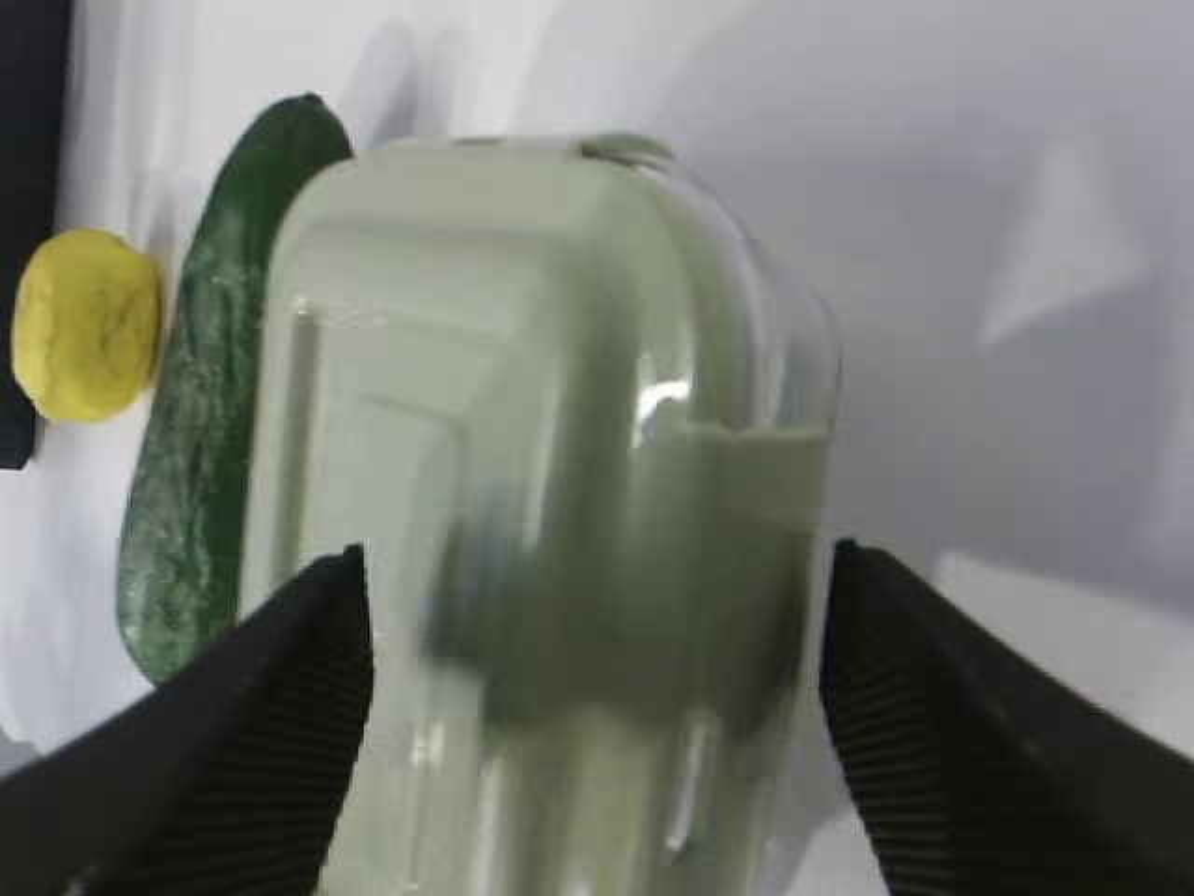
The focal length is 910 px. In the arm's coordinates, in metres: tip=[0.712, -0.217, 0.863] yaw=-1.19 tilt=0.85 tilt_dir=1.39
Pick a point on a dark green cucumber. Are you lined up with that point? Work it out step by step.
Dark green cucumber: pixel (183, 518)
Where the gripper would land if it went straight down: (592, 605)
Offset right in the image ≈ -0.162 m
Offset up in the image ≈ -0.003 m
Image right, in the arm's axes = (cos(yaw), sin(yaw)) = (cos(-1.19), sin(-1.19)) = (0.372, -0.928)
Image up, in the arm's axes = (-sin(yaw), cos(yaw)) = (0.928, 0.372)
Move = offset right · image right + offset up · image up = -0.162 · (0.372, -0.928) + (-0.003) · (0.928, 0.372) = (-0.063, 0.149) m
New position = tip + move = (0.712, -0.217) + (-0.063, 0.149) = (0.649, -0.068) m
Length of the move = √((-0.063)² + 0.149²) = 0.162 m
Lined up (within 0.02 m)? 0.162 ≥ 0.02, so no
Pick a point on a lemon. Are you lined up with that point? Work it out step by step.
Lemon: pixel (88, 307)
Where the gripper would land if it went straight down: (592, 605)
Offset right in the image ≈ -0.260 m
Offset up in the image ≈ 0.060 m
Image right, in the arm's axes = (cos(yaw), sin(yaw)) = (cos(-1.19), sin(-1.19)) = (0.372, -0.928)
Image up, in the arm's axes = (-sin(yaw), cos(yaw)) = (0.928, 0.372)
Move = offset right · image right + offset up · image up = -0.260 · (0.372, -0.928) + 0.060 · (0.928, 0.372) = (-0.041, 0.264) m
New position = tip + move = (0.712, -0.217) + (-0.041, 0.264) = (0.671, 0.047) m
Length of the move = √((-0.041)² + 0.264²) = 0.267 m
Lined up (within 0.02 m)? 0.267 ≥ 0.02, so no
